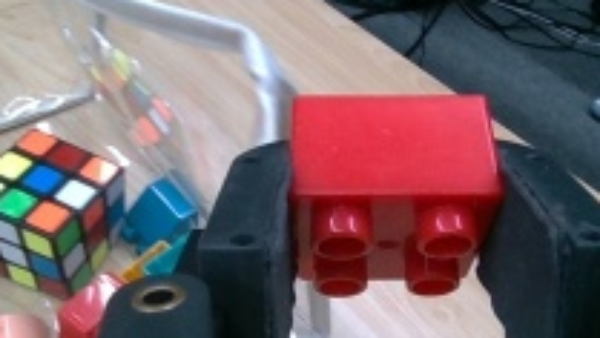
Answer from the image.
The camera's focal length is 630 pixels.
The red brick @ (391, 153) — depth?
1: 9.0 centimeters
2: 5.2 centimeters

1

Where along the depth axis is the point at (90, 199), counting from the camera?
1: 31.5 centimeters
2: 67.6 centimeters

1

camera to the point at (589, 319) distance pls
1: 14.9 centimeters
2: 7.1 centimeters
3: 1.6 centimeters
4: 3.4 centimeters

2

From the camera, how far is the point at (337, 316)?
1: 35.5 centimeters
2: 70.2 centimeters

1

